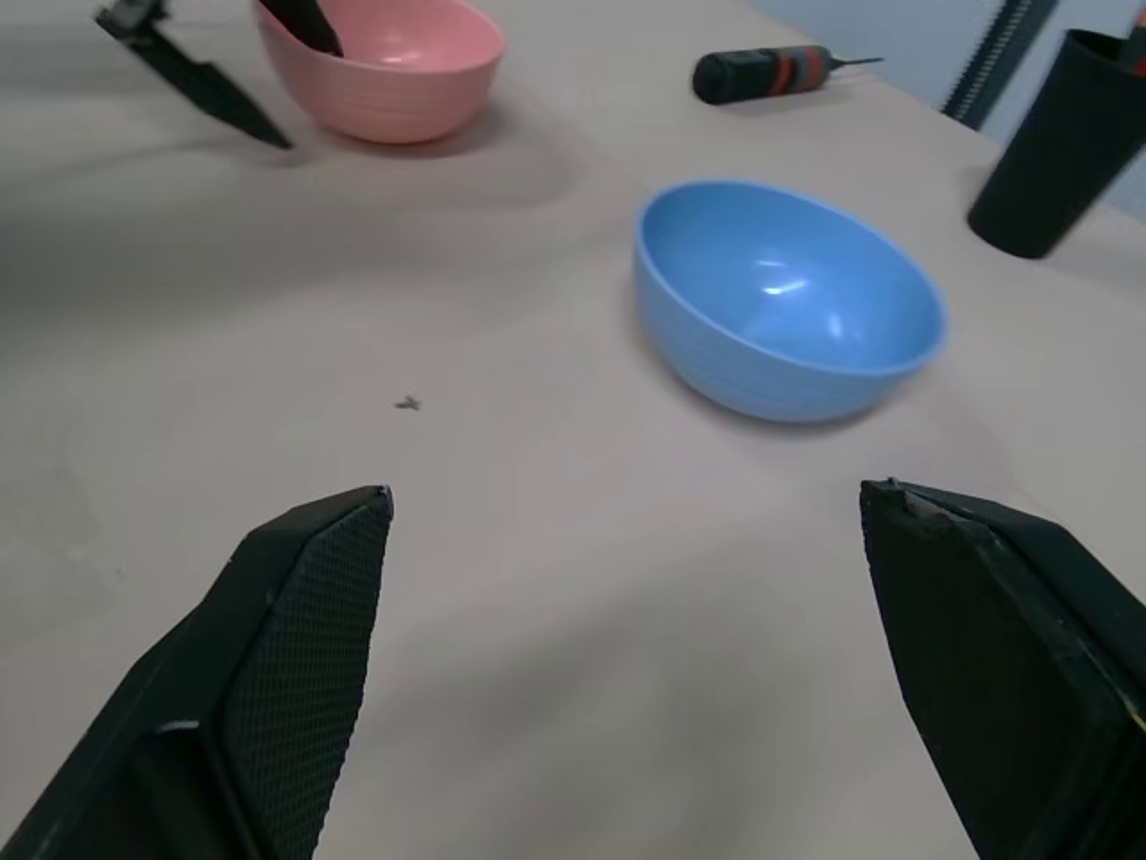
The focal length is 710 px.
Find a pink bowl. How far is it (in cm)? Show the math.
Location: (371, 99)
Endpoints: (278, 71), (495, 71)
Apparent size = 495 − 278 = 217 px
Physical size ≈ 11.2 cm
Distance from the camera = focal length × physical size ÷ apparent size = 710 × 11.2 ÷ 217 = 36.6 cm
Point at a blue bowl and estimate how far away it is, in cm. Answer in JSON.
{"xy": [778, 303], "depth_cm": 34.3}
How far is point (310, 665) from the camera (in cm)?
7.1
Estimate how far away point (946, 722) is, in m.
0.076
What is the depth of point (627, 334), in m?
0.330
